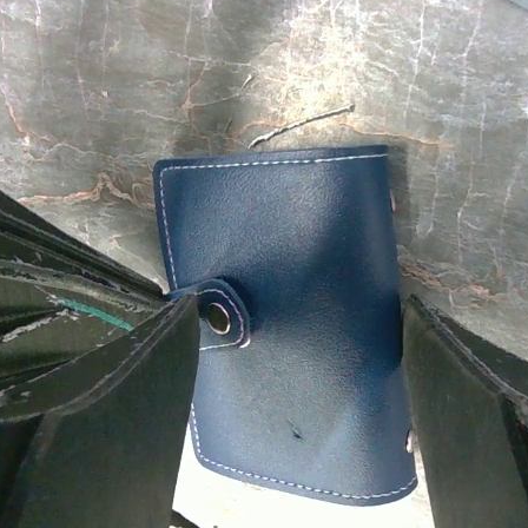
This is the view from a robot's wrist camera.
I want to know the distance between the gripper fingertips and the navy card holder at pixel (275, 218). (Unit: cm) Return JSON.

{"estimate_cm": 2.6}

